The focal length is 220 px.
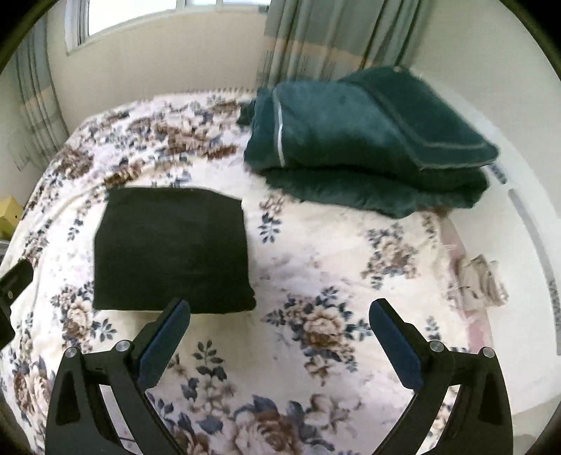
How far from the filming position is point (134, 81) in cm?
68.7

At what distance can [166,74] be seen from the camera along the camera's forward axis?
2.382 ft

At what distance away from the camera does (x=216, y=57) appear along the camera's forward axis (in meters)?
0.74

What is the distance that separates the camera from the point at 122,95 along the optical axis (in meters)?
0.71

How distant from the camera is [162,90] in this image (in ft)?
2.58

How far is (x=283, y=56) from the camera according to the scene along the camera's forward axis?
75.4cm

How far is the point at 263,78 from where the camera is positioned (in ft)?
2.73

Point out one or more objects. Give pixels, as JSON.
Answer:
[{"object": "flowered bedspread", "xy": [333, 265]}, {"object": "folded dark green blanket", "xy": [368, 143]}, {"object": "small pale cloth", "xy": [480, 280]}, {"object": "dark knitted garment", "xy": [172, 250]}]

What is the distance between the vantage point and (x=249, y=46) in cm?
73.1

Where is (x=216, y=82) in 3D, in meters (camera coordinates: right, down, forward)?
(-0.316, -0.720, 0.839)
